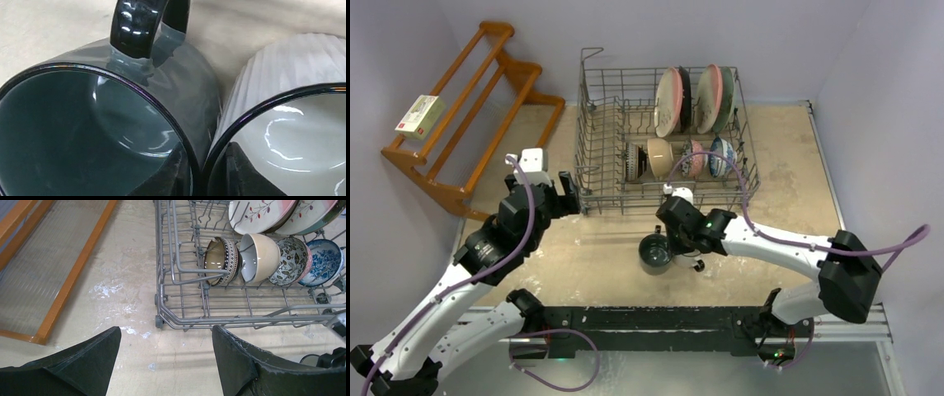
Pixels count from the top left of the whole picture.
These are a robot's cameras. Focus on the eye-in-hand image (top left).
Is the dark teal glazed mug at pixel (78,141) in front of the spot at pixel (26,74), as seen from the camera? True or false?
False.
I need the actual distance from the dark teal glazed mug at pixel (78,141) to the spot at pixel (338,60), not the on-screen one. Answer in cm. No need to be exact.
Roughly 13 centimeters.
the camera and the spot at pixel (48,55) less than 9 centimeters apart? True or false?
False.
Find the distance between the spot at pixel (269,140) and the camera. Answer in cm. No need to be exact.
Roughly 20 centimeters.
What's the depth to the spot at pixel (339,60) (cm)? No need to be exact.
Roughly 14 centimeters.
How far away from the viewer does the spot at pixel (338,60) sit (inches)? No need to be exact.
Roughly 5 inches.
